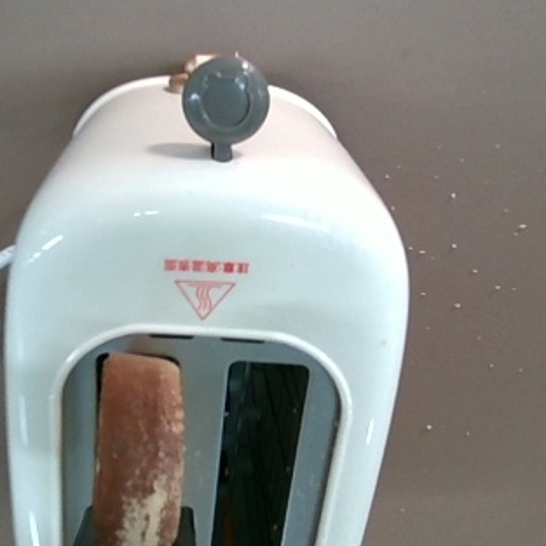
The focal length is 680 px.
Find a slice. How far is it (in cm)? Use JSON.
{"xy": [138, 450], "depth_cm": 14.7}
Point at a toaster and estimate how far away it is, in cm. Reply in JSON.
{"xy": [210, 257], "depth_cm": 19.0}
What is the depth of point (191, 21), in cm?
31.7
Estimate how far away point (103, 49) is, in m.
0.323
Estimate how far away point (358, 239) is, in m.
0.191
